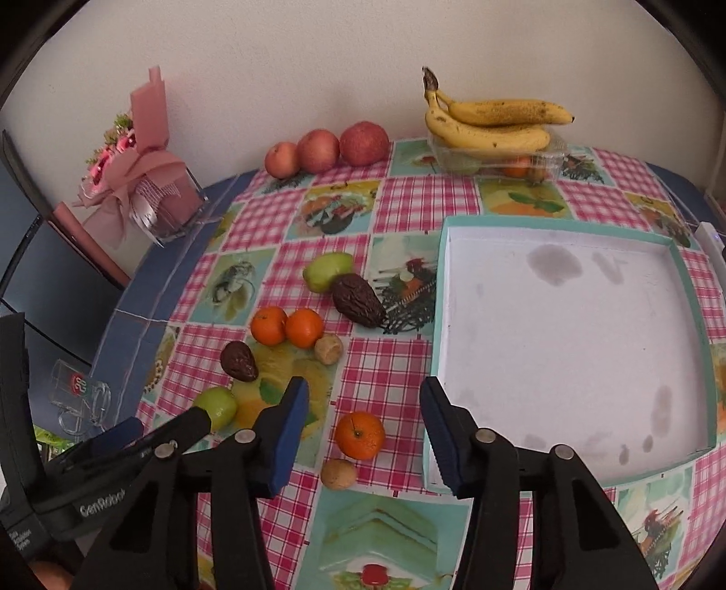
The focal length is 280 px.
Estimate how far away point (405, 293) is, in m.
0.259
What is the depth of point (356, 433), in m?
0.178
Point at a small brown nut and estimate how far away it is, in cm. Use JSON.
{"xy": [339, 474], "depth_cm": 17.1}
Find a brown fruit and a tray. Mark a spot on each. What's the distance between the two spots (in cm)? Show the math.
Brown fruit: at (354, 297), depth ≈ 23.9 cm
Tray: at (571, 330), depth ≈ 18.6 cm
Offset in the image plane ≈ 18.5 cm
Depth offset = 23.9 − 18.6 = 5.3 cm
Distance = √(offset in the image plane² + depth offset²) = √(18.5² + 5.3²) = 19.2 cm
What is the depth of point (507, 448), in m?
0.067
